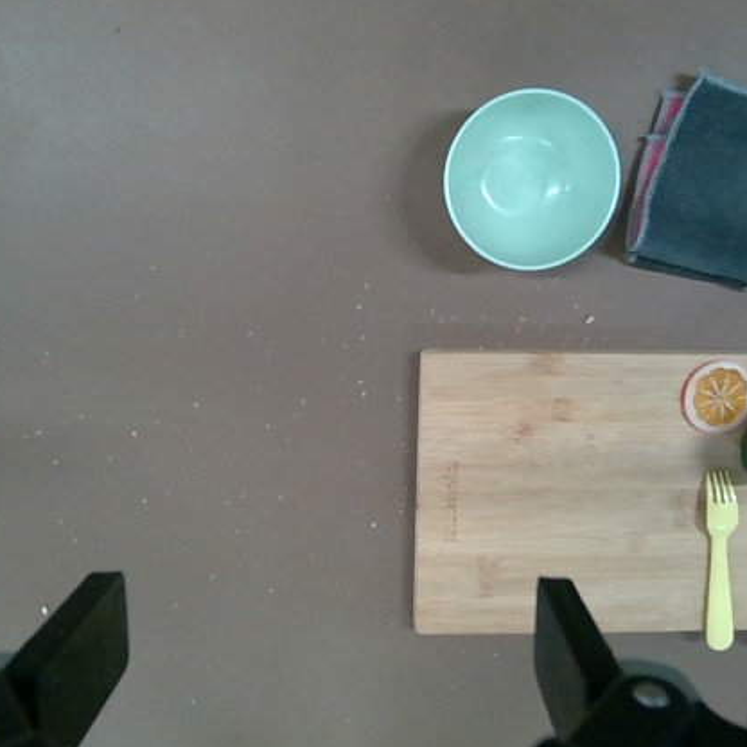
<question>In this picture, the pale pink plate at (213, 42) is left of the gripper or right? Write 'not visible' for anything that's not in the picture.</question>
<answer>not visible</answer>
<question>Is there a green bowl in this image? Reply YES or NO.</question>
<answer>YES</answer>
